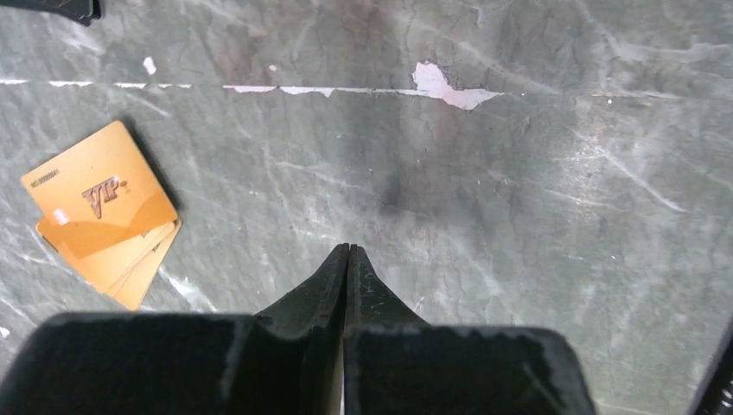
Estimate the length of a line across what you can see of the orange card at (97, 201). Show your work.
True span ≈ 5.4 cm
Edge pixels: (67, 150), (122, 242)
Span in pixels = √((122 - 67)² + (242 - 150)²) = 107 px
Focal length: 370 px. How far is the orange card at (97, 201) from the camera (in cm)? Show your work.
Distance from the camera = focal length · true span / span in pixels = 370 · 5.4 / 107 = 18.7 cm
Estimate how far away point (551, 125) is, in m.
0.139
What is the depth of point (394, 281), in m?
0.181
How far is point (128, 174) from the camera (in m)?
0.186
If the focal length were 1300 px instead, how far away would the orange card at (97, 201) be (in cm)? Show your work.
Distance from the camera = focal length · true span / span in pixels = 1300 · 5.4 / 107 = 65.6 cm
